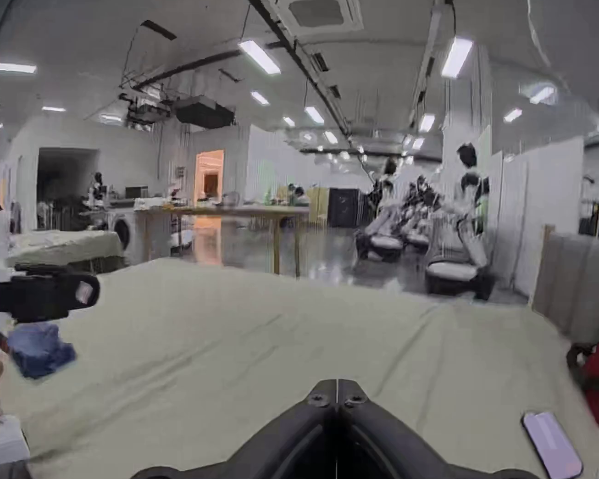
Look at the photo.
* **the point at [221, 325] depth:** 67.7 cm
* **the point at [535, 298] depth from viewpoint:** 75.0 cm
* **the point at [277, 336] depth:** 63.2 cm
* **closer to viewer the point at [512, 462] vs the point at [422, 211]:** The point at [512, 462]
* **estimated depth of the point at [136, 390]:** 37.4 cm
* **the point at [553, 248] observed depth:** 66.9 cm
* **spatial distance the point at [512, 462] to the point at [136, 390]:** 65.2 cm
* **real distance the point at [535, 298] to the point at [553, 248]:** 23.2 cm
